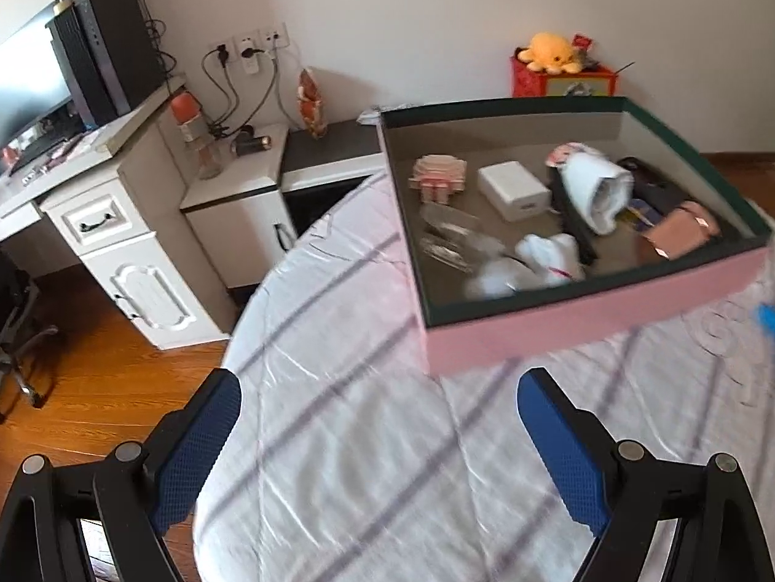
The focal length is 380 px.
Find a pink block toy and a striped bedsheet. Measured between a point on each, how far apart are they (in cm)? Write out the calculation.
Pink block toy: pixel (437, 178), depth: about 28.9 cm
Striped bedsheet: pixel (385, 478), depth: about 16.7 cm
Difference in the image plane: about 17.9 cm
Depth difference = 28.9 - 16.7 = 12.2 cm
Total distance = sqrt(difference in the image plane^2 + depth difference^2) = sqrt(17.9^2 + 12.2^2) = 21.7 cm
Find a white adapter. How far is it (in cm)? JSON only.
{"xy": [512, 187], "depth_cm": 27.5}
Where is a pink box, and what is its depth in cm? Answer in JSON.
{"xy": [587, 319], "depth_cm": 18.4}
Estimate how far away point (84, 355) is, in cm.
117.2
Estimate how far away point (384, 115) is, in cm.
32.8
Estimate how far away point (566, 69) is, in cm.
94.2
